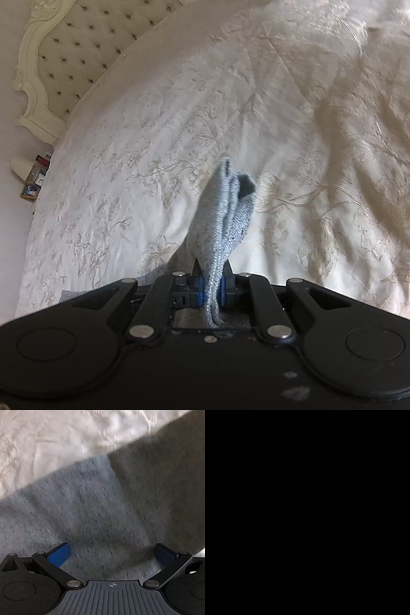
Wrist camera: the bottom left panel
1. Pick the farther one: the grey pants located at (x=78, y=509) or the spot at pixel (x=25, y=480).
the spot at pixel (x=25, y=480)
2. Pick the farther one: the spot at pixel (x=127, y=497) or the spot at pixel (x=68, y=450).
the spot at pixel (x=68, y=450)
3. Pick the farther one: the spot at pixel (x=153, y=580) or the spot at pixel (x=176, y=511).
the spot at pixel (x=176, y=511)
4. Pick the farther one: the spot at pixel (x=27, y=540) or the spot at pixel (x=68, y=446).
the spot at pixel (x=68, y=446)
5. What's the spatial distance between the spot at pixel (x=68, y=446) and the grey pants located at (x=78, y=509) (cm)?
around 11.0cm
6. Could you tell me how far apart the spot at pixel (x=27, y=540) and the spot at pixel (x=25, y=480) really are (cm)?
around 9.1cm
